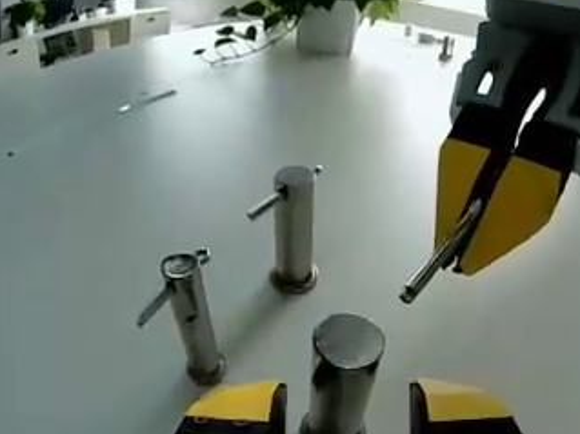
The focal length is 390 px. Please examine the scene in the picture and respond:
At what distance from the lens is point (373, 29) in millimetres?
1312

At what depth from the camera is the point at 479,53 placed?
157mm

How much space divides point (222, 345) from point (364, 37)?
3.848 ft

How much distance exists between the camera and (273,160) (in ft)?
1.105

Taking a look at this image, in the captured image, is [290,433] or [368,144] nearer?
[290,433]

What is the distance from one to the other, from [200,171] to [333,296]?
172 millimetres

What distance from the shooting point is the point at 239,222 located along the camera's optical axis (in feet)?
0.843

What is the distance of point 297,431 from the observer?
13.8 centimetres

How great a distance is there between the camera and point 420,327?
18.3 centimetres

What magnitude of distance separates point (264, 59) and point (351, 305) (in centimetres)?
65.1

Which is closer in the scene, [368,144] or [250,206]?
[250,206]

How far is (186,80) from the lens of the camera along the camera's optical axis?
0.575 metres

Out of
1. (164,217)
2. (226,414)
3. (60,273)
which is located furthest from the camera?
(164,217)

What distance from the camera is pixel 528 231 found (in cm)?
11.4

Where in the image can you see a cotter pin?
[435,266]

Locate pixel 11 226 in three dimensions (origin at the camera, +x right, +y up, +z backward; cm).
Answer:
(-22.2, -0.7, -24.7)

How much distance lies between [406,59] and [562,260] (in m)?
0.729

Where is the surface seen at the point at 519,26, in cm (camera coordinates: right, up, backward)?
(10.9, 9.5, -14.8)
